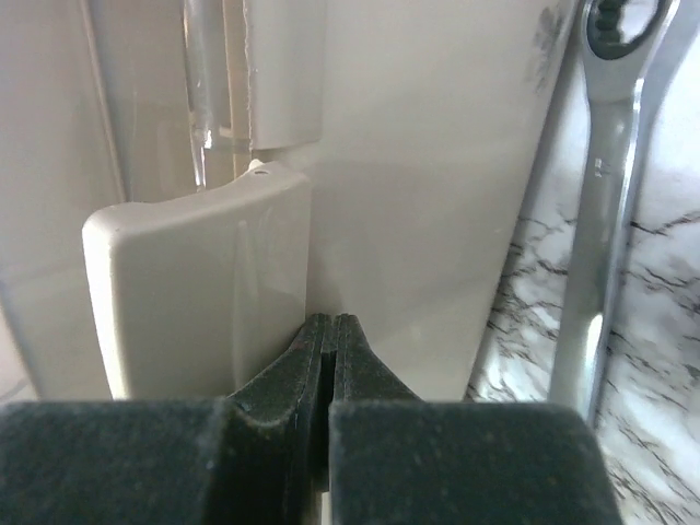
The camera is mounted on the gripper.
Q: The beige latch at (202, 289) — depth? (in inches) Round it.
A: 4 inches
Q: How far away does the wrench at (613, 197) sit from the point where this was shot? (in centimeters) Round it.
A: 14 centimeters
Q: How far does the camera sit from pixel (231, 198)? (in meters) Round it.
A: 0.10 meters
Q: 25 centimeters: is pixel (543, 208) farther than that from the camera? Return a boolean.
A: false
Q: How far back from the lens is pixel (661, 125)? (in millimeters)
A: 121 millimeters
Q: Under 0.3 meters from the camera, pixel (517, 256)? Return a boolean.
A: true
